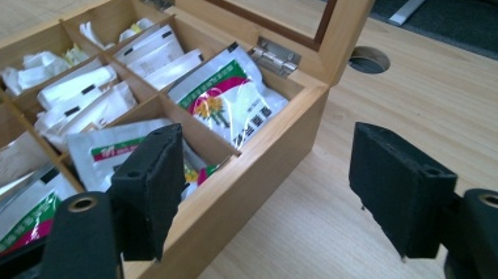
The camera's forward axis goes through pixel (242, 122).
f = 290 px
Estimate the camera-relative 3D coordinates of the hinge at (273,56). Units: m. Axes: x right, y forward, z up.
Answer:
(0.023, 0.210, 0.048)
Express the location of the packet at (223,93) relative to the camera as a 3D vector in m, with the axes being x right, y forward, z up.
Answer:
(-0.014, 0.204, 0.021)
